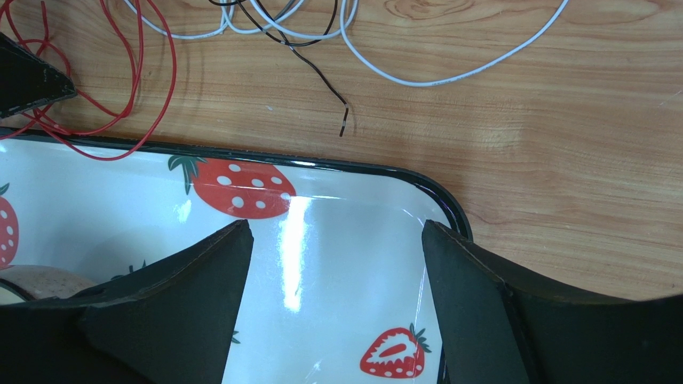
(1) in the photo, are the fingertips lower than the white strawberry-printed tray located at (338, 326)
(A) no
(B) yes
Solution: A
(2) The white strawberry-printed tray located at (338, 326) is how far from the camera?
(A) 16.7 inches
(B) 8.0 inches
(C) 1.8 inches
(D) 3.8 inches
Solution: B
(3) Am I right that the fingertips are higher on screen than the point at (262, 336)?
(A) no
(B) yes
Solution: B
